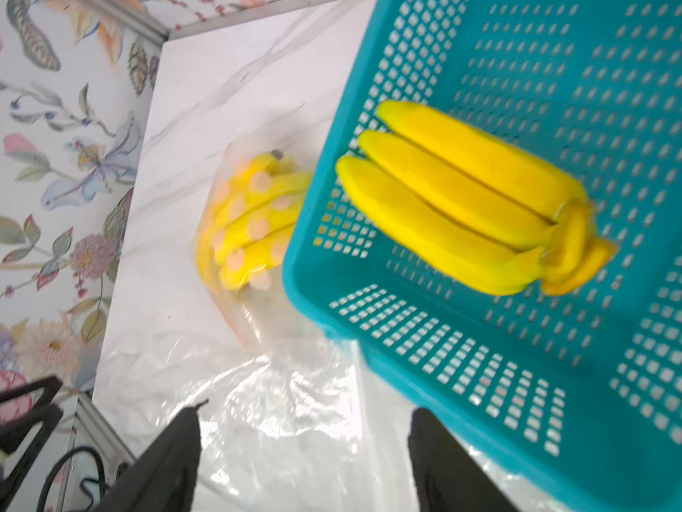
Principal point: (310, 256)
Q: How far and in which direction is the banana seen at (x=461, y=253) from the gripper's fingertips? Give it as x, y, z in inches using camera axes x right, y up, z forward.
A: (4.4, 1.8, 5.6)
